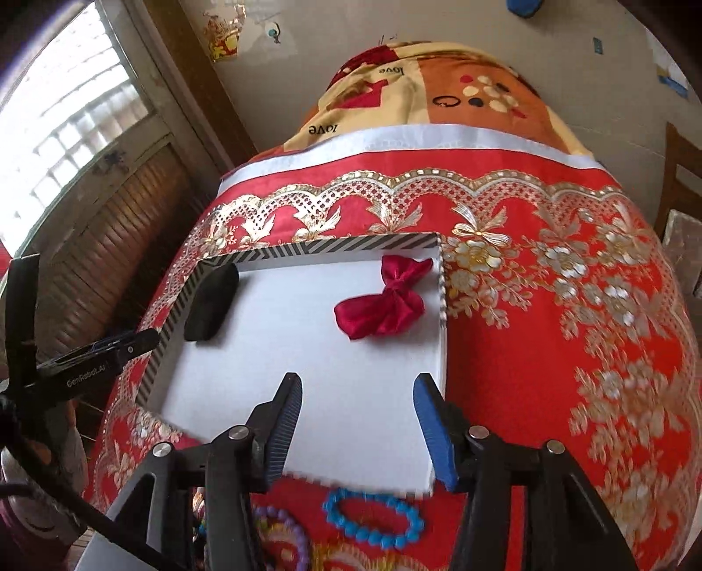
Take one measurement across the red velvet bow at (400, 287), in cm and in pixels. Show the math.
Real span ≈ 9.8 cm
Edge pixels: (350, 339), (428, 259)
Span in pixels = √((428 - 350)² + (339 - 259)²) = 112 px
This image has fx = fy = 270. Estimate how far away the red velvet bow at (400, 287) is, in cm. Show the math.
Depth = focal length × real span / span in pixels = 270 × 9.8 / 112 = 23.6 cm
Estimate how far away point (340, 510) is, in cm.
16.5
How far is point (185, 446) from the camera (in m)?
0.229
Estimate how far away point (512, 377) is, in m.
0.188
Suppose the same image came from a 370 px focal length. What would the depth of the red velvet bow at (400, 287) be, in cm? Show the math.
Depth = focal length × real span / span in pixels = 370 × 9.8 / 112 = 32.4 cm
